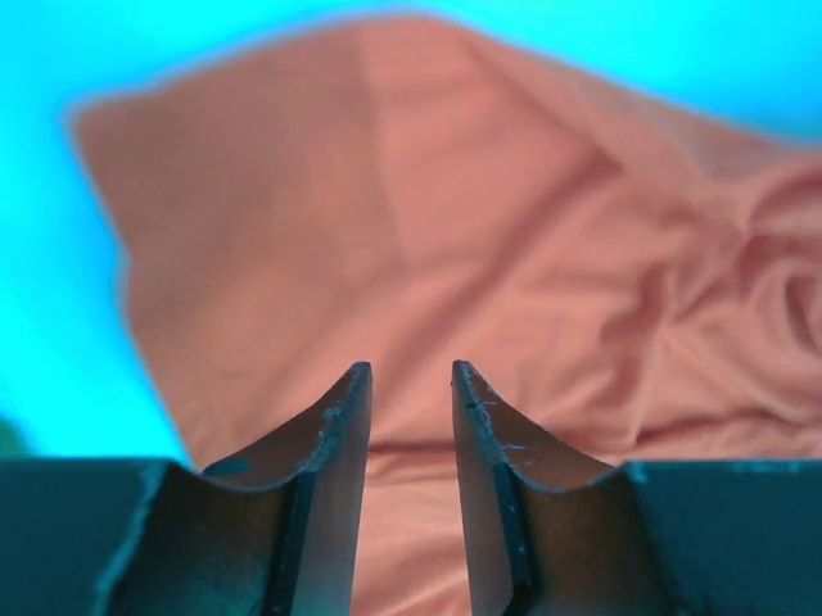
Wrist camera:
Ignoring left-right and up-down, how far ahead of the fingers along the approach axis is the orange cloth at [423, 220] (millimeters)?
approximately 69 mm
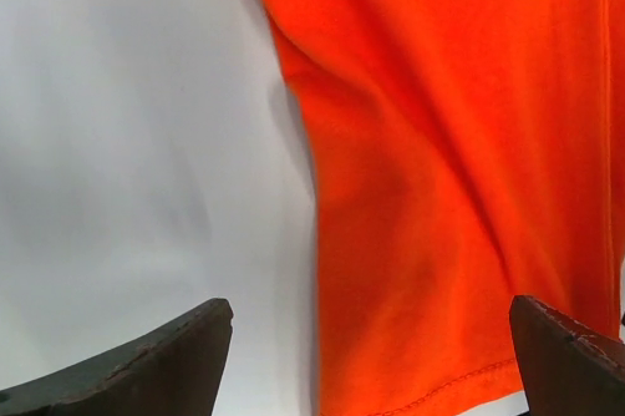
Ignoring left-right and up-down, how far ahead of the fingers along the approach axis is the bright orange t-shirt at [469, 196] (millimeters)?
approximately 55 mm
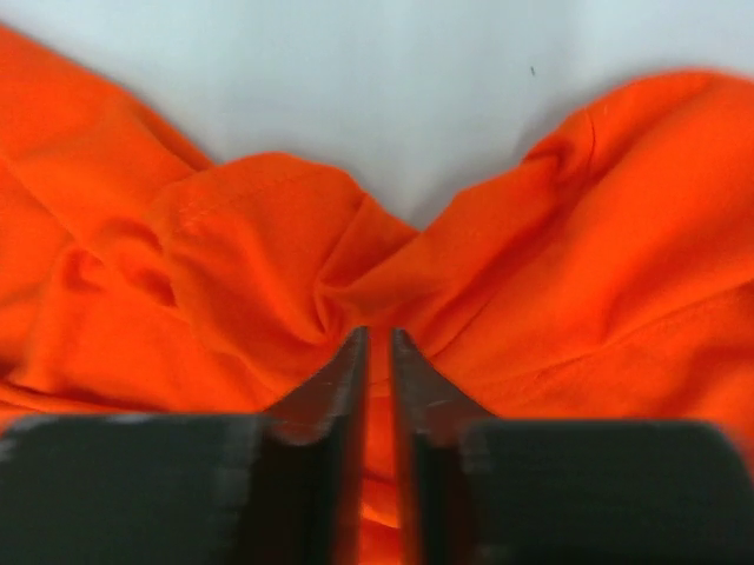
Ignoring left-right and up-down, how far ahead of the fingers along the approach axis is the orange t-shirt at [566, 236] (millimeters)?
approximately 41 mm
